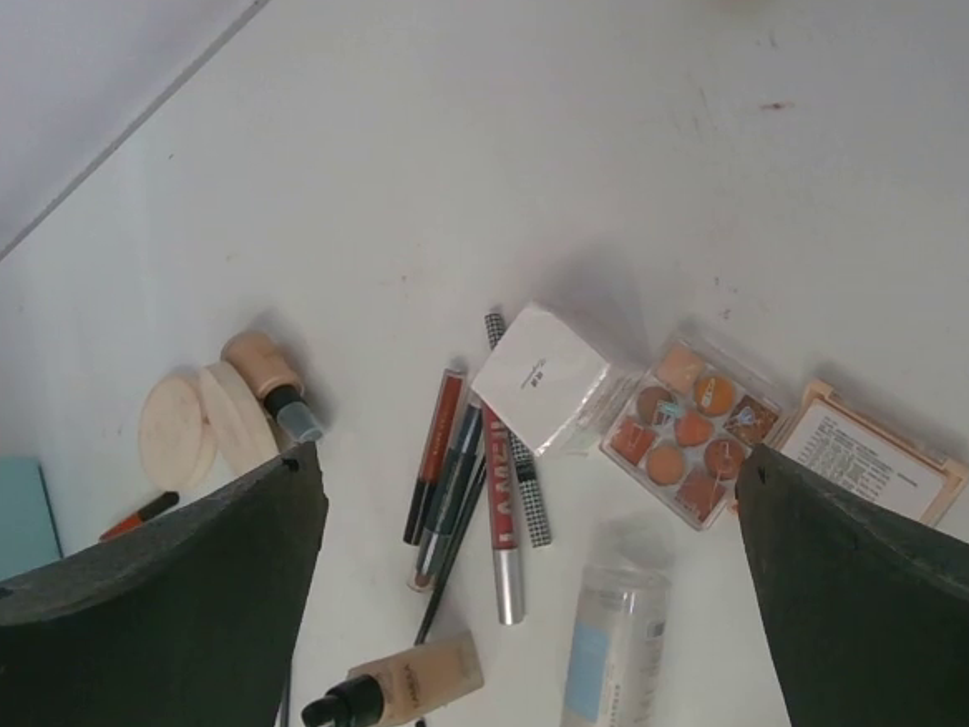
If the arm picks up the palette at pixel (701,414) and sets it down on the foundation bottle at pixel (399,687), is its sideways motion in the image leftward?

yes

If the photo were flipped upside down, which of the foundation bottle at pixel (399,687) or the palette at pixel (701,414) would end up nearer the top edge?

the foundation bottle

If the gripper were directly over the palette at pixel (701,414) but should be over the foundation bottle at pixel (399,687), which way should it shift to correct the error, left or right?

left

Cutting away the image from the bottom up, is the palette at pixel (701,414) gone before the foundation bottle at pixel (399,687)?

no

